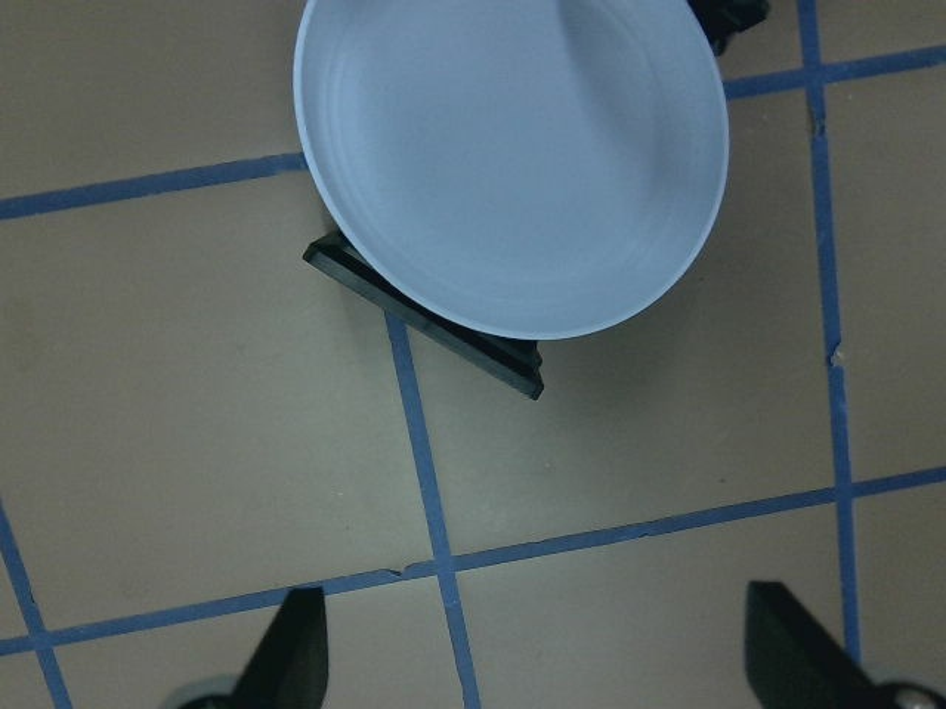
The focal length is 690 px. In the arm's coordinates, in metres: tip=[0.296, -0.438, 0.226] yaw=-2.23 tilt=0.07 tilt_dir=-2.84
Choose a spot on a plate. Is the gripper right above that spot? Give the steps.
Plate: pixel (518, 155)
Spot straight below the gripper: (478, 399)
Error right in the image ≈ 0.019 m
Error up in the image ≈ 0.127 m
Image right, in the arm's axes = (cos(yaw), sin(yaw)) = (cos(-2.23), sin(-2.23)) = (-0.612, -0.790)
Image up, in the arm's axes = (-sin(yaw), cos(yaw)) = (0.790, -0.612)
Move = error right × image right + error up × image up = 0.019 × (-0.612, -0.790) + 0.127 × (0.790, -0.612) = (0.089, -0.093) m
New position = tip + move = (0.296, -0.438) + (0.089, -0.093) = (0.385, -0.531) m
Length of the move = √(0.089² + (-0.093)²) = 0.129 m
Lined up (within 0.02 m)? 0.129 ≥ 0.02, so no
